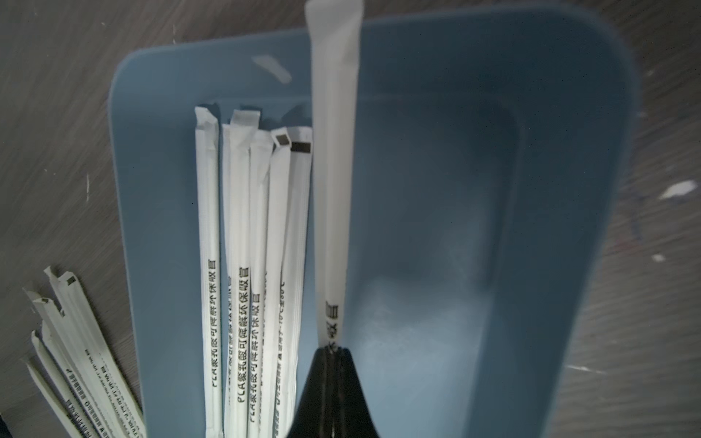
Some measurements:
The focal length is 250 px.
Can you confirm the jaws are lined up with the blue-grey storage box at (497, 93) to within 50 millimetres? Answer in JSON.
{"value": false}
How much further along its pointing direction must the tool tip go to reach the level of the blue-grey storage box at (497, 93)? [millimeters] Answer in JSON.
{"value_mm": 38}
